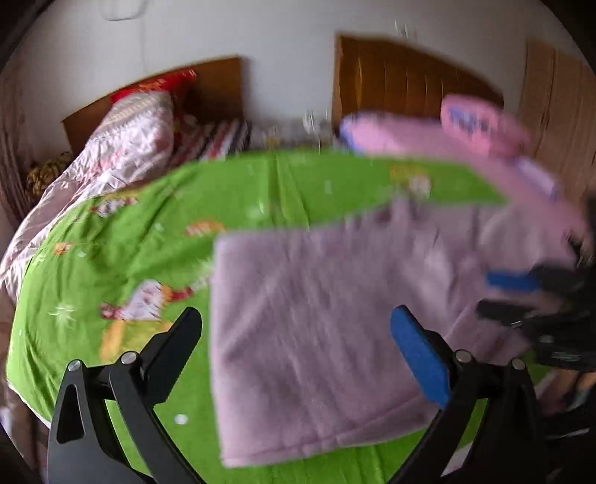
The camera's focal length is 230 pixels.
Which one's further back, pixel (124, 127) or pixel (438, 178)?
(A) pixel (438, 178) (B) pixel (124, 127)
B
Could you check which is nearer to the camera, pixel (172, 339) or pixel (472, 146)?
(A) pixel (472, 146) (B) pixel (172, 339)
B
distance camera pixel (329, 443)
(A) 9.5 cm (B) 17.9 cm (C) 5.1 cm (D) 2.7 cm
A
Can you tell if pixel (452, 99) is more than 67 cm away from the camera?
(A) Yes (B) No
A
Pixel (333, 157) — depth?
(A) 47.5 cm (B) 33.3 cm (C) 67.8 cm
A
